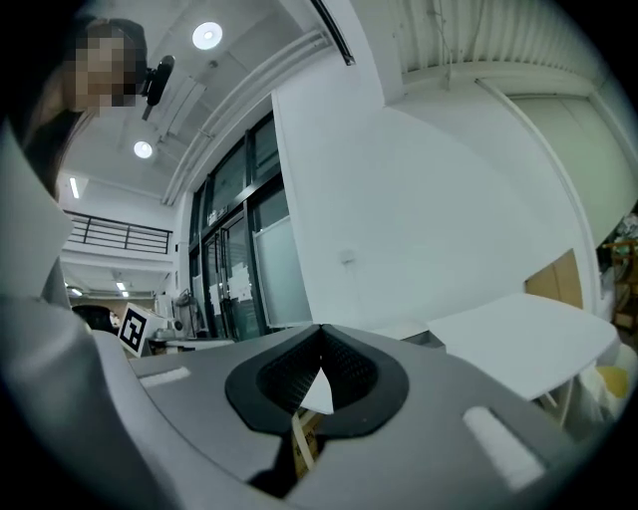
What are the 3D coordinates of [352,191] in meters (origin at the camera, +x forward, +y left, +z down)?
(1.050, -0.226, -0.440)

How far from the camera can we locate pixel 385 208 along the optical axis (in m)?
0.928

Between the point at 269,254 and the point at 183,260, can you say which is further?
the point at 183,260

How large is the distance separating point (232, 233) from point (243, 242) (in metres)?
0.410

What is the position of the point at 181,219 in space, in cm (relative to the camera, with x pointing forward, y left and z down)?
(319.7, 379.7, -87.6)

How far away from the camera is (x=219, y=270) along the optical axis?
2228 mm

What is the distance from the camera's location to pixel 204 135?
258.6 centimetres

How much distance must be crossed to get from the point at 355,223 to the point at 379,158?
533mm

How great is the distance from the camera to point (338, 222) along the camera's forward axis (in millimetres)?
1076

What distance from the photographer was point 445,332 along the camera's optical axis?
1.619 feet

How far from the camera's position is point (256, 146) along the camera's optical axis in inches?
101.49

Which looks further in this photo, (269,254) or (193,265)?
(193,265)

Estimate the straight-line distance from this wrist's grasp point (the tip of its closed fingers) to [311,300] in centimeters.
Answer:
103.1

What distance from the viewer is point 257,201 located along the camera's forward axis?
2.133 meters

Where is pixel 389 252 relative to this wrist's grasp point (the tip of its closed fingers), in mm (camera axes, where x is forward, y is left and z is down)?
(784, -428, -48)

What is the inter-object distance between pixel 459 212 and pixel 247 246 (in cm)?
216.8

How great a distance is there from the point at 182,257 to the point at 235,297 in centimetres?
245.2

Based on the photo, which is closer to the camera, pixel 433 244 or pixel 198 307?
pixel 433 244

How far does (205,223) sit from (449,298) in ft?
13.655

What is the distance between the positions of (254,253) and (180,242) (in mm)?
2944

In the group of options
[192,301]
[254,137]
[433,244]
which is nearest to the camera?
[433,244]

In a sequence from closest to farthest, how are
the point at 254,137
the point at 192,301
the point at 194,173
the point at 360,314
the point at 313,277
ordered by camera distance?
the point at 360,314 < the point at 313,277 < the point at 192,301 < the point at 254,137 < the point at 194,173

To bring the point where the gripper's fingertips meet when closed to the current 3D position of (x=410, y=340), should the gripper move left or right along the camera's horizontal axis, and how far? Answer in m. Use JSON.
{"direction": "right", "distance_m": 0.317}

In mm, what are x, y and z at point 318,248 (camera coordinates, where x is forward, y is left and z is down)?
(1123, 22, -24)

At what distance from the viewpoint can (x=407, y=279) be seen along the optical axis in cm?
82.2

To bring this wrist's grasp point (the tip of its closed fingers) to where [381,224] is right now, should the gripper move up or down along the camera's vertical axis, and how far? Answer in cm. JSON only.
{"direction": "up", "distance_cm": 22.9}

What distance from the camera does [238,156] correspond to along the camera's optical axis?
2.821m
